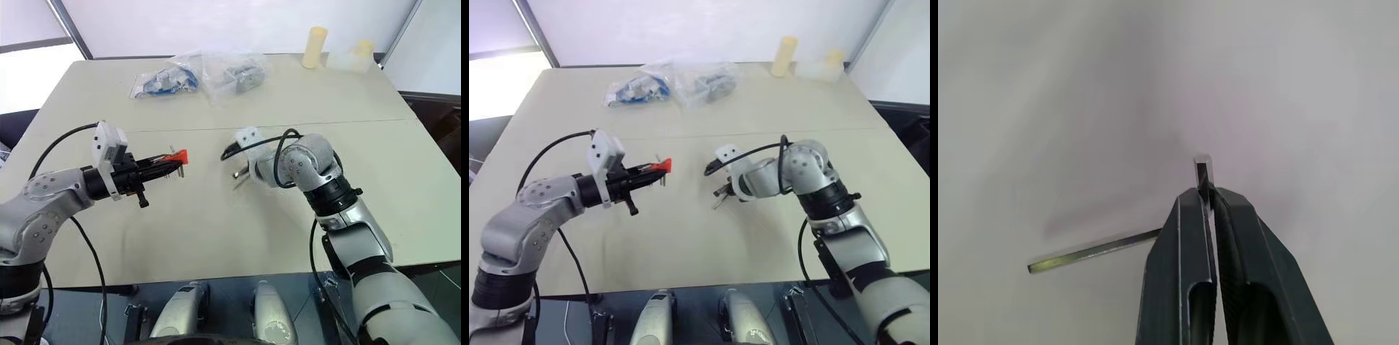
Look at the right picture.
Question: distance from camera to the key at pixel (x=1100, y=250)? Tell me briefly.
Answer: Somewhere near 11.0 cm.

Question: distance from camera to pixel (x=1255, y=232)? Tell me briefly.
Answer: Somewhere near 6.8 cm.

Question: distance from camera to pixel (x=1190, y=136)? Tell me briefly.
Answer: Somewhere near 12.7 cm.

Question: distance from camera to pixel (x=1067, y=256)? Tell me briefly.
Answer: Somewhere near 11.0 cm.

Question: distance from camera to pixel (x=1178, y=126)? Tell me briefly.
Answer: Somewhere near 12.7 cm.

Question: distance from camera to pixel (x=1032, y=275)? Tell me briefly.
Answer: Somewhere near 10.8 cm.

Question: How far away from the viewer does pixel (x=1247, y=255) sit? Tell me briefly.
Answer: Around 6.3 cm.

